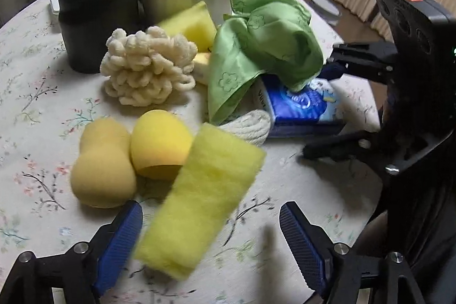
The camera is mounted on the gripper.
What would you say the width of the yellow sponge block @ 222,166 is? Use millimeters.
Roughly 24 millimeters.
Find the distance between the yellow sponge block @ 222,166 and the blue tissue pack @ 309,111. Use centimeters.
Roughly 11.0 centimeters.
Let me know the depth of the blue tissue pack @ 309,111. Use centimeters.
Roughly 15.0 centimeters.
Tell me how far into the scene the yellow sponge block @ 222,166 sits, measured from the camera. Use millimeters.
Roughly 73 millimeters.
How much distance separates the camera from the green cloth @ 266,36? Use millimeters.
Roughly 128 millimeters.
